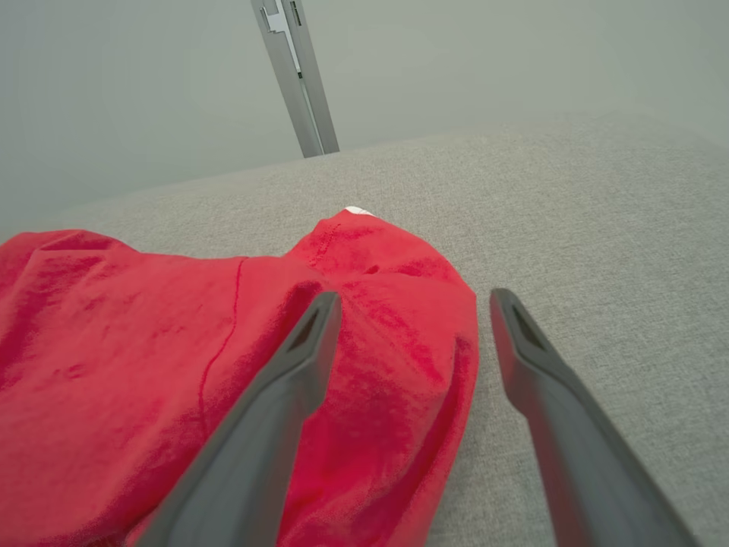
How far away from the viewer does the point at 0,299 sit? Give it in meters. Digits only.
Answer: 0.201
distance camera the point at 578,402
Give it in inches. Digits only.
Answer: 2.6
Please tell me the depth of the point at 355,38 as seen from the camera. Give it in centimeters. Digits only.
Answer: 63.6
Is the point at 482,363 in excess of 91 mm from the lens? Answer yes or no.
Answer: Yes
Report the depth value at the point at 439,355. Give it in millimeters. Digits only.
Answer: 136
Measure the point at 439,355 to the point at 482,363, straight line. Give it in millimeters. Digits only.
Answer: 53
